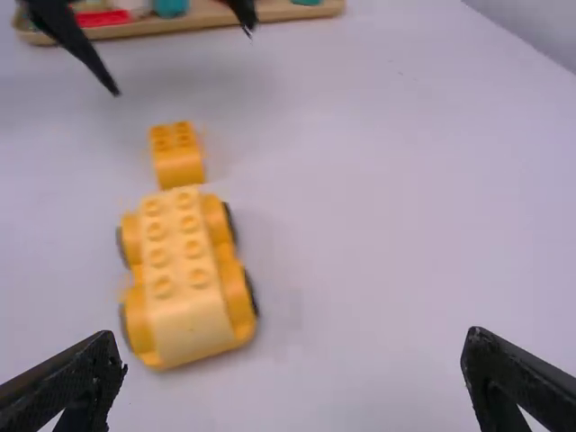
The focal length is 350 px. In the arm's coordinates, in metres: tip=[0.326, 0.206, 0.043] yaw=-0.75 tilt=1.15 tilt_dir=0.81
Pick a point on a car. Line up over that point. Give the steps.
Car: at (184, 278)
Spot straight below the gripper: (287, 415)
Offset right in the image ≈ -0.046 m
Offset up in the image ≈ 0.047 m
Image right, in the arm's axes = (cos(yaw), sin(yaw)) = (cos(-0.75), sin(-0.75)) = (0.732, -0.682)
Image up, in the arm's axes = (-sin(yaw), cos(yaw)) = (0.682, 0.732)
Move = offset right * image right + offset up * image up = -0.046 * (0.732, -0.682) + 0.047 * (0.682, 0.732) = (-0.002, 0.066) m
Target = tip + move = (0.326, 0.206) + (-0.002, 0.066) = (0.324, 0.272) m
Length of the move = sqrt((-0.002)^2 + 0.066^2) = 0.066 m
Already lined up (within 0.02 m)? 0.066 >= 0.02, so no
